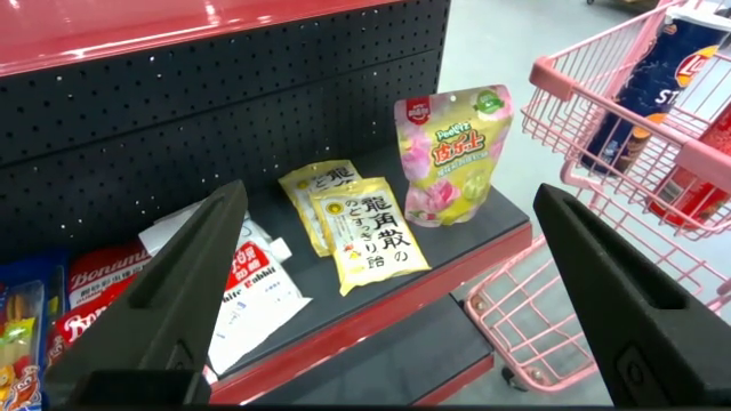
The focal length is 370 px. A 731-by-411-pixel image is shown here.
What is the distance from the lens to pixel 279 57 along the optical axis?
52.9 cm

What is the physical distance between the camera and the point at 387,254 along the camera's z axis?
53.1 cm

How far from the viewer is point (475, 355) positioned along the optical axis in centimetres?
86.8

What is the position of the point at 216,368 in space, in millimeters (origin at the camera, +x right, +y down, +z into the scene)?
(-172, 181, 436)

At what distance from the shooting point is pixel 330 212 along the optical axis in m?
0.571

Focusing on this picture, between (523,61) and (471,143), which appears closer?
(471,143)

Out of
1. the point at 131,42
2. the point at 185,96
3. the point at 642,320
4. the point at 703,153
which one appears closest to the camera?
the point at 642,320

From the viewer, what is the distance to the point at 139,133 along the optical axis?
1.632ft

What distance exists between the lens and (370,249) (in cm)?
53.1

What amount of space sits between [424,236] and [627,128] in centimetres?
30.6

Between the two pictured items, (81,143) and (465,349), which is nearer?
(81,143)

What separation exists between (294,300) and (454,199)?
0.274 metres

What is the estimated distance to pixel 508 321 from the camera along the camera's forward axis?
0.968 meters

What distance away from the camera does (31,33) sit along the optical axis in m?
0.149

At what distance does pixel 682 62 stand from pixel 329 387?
2.638 feet

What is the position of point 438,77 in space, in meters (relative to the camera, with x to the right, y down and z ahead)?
(0.138, -0.252, 0.691)

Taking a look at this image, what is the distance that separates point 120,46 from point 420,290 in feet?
1.512

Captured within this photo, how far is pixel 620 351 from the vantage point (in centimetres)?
8.6

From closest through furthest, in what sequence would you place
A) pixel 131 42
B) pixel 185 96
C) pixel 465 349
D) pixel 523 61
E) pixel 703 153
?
pixel 131 42 → pixel 703 153 → pixel 185 96 → pixel 465 349 → pixel 523 61

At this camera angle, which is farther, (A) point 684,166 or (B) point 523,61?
(B) point 523,61

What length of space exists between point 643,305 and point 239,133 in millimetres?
567

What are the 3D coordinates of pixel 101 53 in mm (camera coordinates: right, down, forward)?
(-113, -69, 160)

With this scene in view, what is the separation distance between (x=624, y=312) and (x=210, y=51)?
0.526 metres
